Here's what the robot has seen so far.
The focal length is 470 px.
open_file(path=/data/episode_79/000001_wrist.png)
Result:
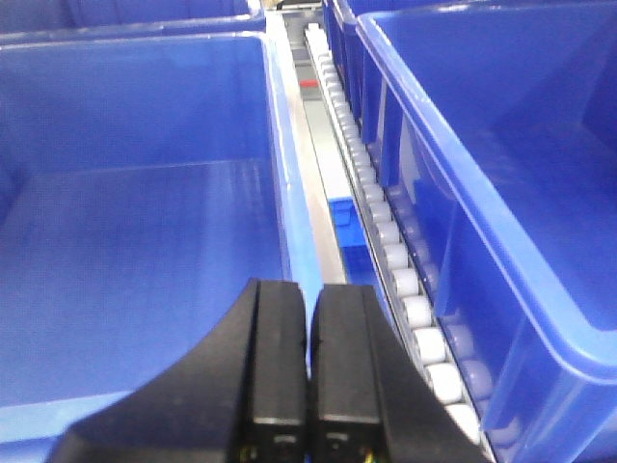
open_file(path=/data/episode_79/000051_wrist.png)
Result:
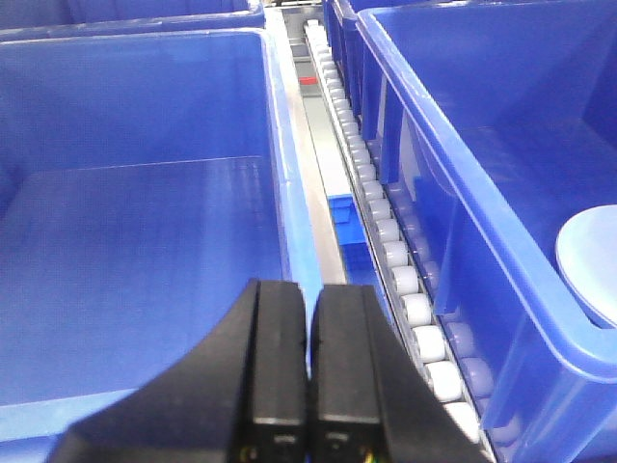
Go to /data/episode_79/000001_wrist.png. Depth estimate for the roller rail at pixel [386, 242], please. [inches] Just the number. 20
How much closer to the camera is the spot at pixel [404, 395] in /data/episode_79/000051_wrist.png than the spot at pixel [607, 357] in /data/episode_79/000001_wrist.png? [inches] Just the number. 5
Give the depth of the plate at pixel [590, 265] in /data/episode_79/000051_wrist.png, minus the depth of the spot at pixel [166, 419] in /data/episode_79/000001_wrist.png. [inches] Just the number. 15
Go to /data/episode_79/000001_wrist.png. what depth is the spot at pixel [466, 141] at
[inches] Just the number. 25
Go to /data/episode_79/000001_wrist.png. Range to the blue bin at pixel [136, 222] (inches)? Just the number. 20
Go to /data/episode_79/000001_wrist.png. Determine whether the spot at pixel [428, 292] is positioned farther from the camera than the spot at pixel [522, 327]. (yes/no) yes
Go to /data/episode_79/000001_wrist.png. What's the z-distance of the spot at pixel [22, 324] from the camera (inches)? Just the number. 16
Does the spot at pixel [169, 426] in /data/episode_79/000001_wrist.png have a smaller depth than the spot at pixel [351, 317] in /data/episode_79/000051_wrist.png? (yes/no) yes
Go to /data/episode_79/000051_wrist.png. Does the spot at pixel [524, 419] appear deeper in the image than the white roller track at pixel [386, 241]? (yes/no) no
